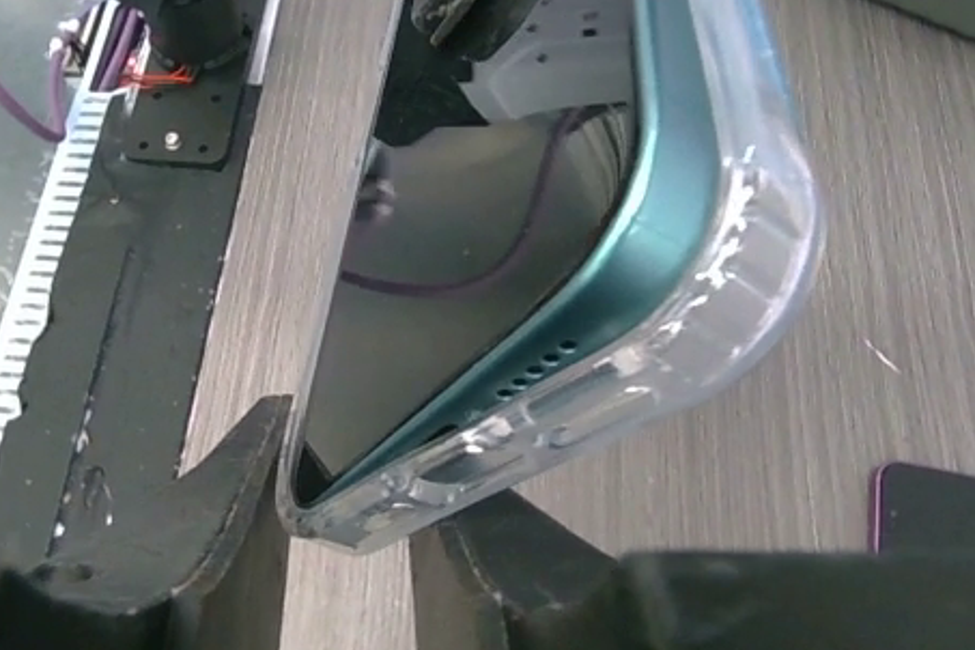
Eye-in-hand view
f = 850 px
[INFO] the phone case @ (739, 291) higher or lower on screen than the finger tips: higher
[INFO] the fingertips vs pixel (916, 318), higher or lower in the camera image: lower
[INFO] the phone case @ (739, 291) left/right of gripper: right
